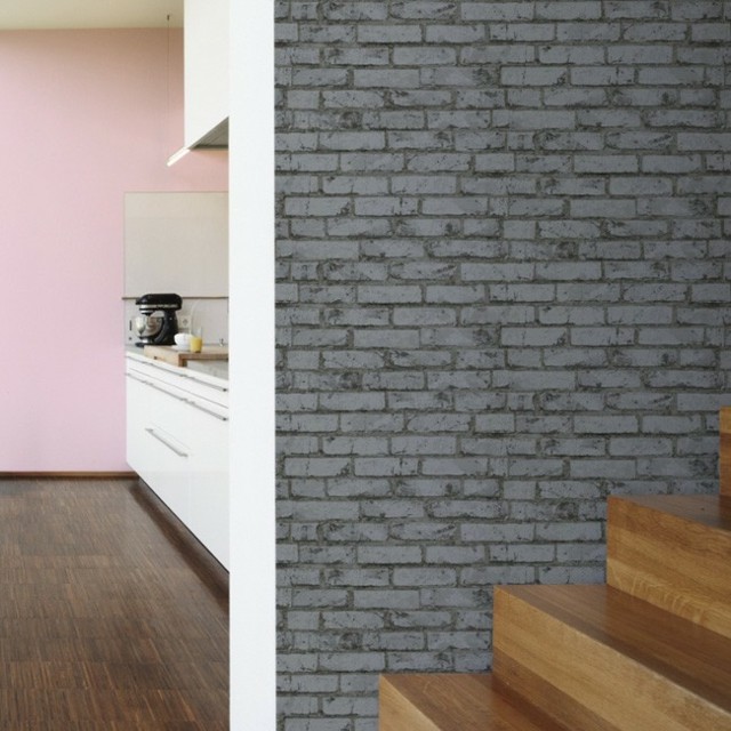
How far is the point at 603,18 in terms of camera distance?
3.13 meters

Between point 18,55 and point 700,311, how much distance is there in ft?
24.4

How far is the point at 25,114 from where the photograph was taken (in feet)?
31.1

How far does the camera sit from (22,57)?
9492 mm

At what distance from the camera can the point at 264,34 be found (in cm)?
315

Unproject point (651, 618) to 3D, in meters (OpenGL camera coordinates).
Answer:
(0.59, -0.52, -2.70)

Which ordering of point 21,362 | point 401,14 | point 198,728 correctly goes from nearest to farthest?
point 401,14 < point 198,728 < point 21,362

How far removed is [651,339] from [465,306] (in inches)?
18.0

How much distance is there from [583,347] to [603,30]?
756 millimetres

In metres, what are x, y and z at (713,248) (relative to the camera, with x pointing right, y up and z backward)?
(0.83, 0.28, -3.16)

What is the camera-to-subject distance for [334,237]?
3123 mm

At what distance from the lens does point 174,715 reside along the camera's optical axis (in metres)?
3.98

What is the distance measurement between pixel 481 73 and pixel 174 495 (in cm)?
475

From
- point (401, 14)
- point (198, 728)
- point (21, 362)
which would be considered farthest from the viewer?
point (21, 362)

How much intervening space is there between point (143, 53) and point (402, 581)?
7186 mm

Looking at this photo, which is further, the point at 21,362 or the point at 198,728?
the point at 21,362

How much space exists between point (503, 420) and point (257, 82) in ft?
3.31

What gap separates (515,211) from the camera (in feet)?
10.3

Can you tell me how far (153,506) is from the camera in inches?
322

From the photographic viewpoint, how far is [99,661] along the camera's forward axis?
458 cm

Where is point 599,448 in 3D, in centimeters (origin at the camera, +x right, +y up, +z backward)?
(56, -20, -318)

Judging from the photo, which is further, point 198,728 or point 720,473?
point 198,728
